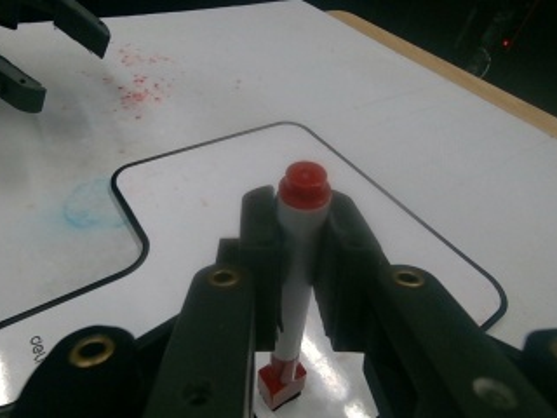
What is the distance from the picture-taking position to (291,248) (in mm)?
89

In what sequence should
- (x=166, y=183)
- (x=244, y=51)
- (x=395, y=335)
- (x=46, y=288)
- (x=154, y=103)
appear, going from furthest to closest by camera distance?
(x=244, y=51) > (x=154, y=103) > (x=166, y=183) > (x=46, y=288) > (x=395, y=335)

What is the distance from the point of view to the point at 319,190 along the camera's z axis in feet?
0.270

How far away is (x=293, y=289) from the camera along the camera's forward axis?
0.313 feet

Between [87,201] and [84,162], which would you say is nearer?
[87,201]

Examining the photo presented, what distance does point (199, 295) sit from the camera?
6.5 centimetres

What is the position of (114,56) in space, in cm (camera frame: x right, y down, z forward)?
(-16.2, -15.0, 36.4)

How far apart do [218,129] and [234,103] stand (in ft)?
0.147

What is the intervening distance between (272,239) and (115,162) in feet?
0.687

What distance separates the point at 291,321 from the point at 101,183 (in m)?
0.185

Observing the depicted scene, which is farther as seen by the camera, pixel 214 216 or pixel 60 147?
pixel 60 147

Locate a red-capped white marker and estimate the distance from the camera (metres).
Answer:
(295, 262), 0.091 metres

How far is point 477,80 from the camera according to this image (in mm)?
493

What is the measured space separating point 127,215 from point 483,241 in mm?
225

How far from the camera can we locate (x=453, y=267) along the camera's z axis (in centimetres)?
22.8

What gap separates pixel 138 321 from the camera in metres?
0.172

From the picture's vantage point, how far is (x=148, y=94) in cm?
32.2

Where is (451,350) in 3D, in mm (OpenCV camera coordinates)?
(24, 20, 54)
